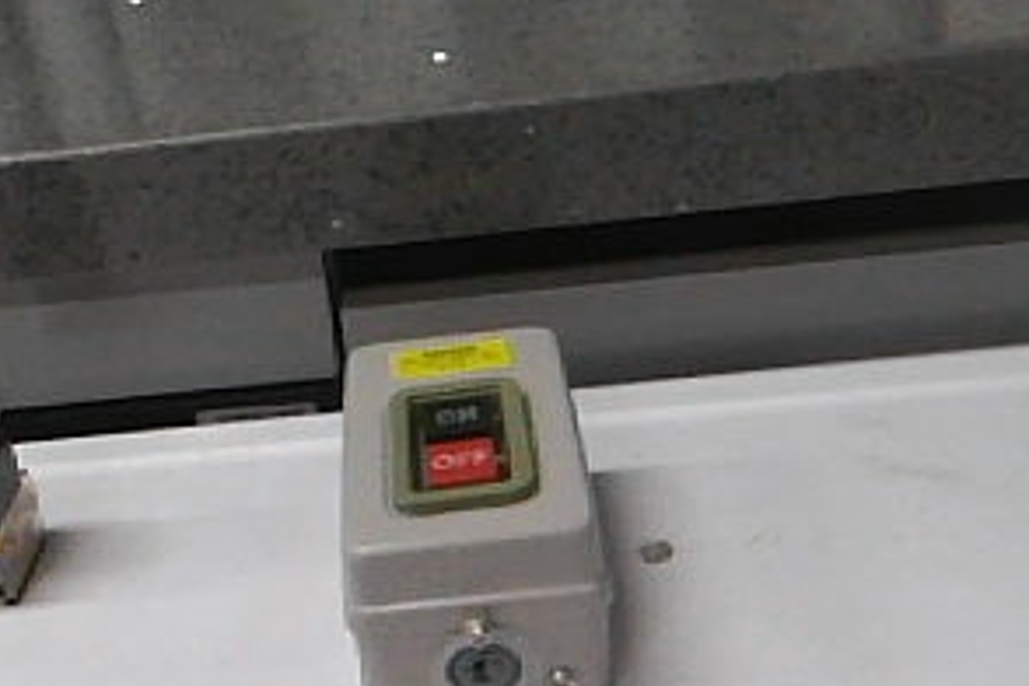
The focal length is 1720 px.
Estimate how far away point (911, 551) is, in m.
0.43
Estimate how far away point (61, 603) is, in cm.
46.2
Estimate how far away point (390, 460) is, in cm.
40.4
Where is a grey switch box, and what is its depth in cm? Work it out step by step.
Pixel: (481, 596)
Opposite edges: (345, 537), (592, 510)
Size in pixels = sqrt((592 - 345)**2 + (537 - 510)**2) = 248 px
Real size ~ 5.4 cm
Depth = focal length * real size / size in pixels = 1720 * 5.4 / 248 = 37.5 cm
